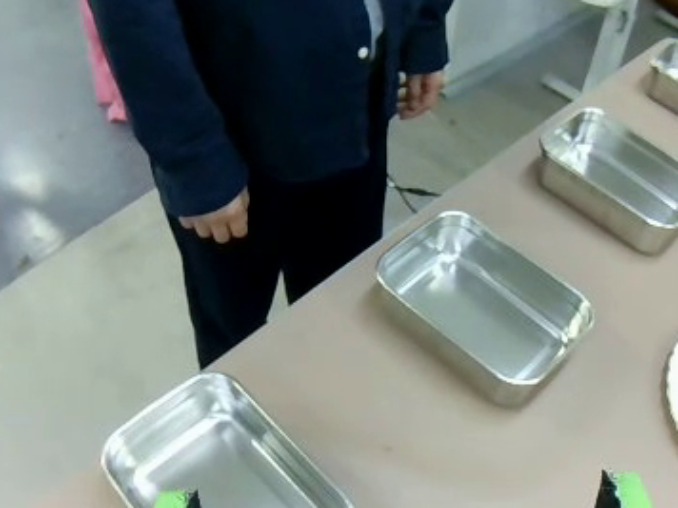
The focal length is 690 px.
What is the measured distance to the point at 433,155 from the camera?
216.0cm

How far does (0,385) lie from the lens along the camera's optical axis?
162.5 cm

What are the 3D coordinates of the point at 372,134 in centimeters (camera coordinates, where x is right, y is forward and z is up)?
(4.1, 84.6, 15.0)

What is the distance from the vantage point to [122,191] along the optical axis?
2091 mm

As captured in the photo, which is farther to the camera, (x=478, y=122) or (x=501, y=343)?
(x=478, y=122)

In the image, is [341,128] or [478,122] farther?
[478,122]

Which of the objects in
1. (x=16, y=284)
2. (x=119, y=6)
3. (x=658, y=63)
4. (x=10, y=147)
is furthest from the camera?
(x=10, y=147)

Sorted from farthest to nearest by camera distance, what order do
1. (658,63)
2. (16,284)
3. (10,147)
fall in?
(10,147) → (16,284) → (658,63)

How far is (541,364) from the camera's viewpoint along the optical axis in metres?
0.631

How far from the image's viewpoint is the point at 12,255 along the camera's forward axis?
190.9 centimetres

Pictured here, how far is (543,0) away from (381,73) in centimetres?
192.6

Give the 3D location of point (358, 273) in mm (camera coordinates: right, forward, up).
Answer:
(21, 717, -19)

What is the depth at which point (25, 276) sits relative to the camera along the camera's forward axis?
187.6 cm

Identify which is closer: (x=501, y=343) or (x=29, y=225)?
(x=501, y=343)

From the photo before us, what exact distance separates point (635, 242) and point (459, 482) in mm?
357

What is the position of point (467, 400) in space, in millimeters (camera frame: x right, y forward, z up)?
(119, 613, -133)

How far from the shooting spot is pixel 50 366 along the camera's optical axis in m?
1.664

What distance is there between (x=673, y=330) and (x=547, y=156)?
24.2cm

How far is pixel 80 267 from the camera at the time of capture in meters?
1.896

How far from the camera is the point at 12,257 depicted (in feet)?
6.242

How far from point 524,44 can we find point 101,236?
1676 mm

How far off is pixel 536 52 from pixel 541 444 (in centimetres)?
234.7

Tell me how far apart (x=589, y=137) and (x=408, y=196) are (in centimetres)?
119.7
